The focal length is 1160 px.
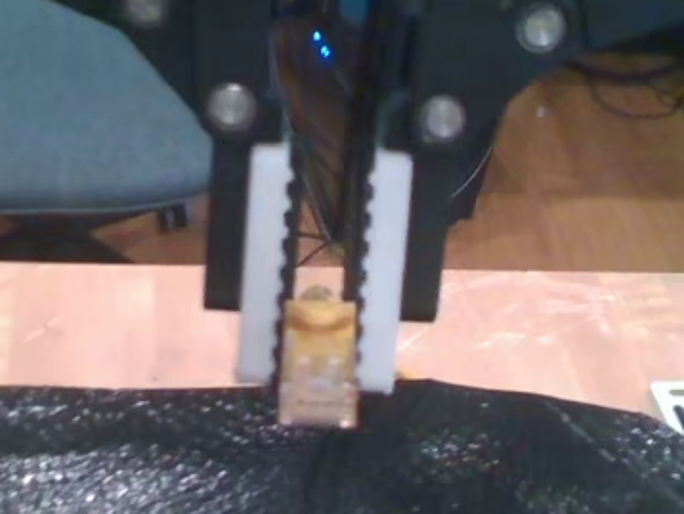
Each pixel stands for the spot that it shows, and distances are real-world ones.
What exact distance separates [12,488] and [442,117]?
36.3cm

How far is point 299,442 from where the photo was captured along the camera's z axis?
542mm

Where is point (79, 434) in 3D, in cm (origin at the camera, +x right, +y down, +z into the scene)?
(-11.8, 8.0, 51.7)

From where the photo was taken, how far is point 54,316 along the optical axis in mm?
692

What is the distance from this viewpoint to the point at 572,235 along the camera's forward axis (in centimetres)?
221.9

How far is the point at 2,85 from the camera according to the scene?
53.00 inches

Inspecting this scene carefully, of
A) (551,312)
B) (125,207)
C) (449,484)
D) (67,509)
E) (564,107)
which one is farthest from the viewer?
(564,107)

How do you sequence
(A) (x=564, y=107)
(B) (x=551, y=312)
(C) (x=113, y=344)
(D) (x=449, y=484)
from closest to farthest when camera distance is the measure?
(D) (x=449, y=484) < (C) (x=113, y=344) < (B) (x=551, y=312) < (A) (x=564, y=107)

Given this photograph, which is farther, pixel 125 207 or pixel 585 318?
pixel 125 207

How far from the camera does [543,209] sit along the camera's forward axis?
7.437 ft

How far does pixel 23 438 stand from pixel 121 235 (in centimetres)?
145.2

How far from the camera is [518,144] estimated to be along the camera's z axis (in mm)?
2428

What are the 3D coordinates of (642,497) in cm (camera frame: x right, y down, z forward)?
(14.1, 11.3, 55.3)

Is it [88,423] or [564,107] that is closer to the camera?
[88,423]

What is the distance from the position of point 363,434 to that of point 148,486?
108mm

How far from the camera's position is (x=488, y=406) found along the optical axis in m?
0.582

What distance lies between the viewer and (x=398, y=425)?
56.1 centimetres

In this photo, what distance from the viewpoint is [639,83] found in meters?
2.694

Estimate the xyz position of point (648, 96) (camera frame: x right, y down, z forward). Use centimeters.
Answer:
(67.8, -35.4, 265.6)

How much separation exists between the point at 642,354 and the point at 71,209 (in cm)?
70.5

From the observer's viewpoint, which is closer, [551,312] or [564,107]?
[551,312]

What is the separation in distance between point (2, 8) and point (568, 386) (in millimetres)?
1018

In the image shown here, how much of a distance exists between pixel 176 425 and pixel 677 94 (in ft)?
7.681
